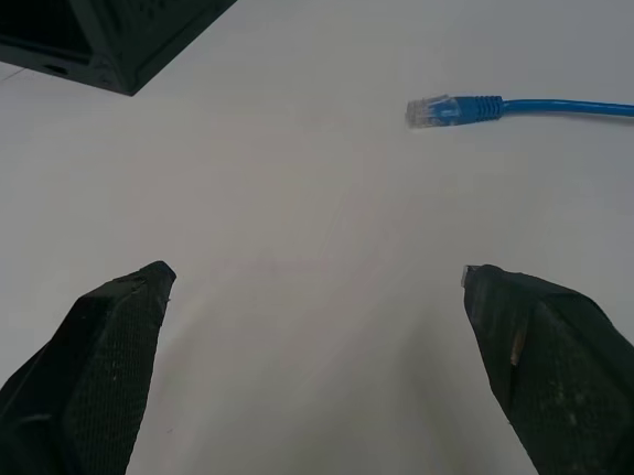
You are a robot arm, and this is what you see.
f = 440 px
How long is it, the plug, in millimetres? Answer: 43
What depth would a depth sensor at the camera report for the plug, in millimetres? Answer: 200
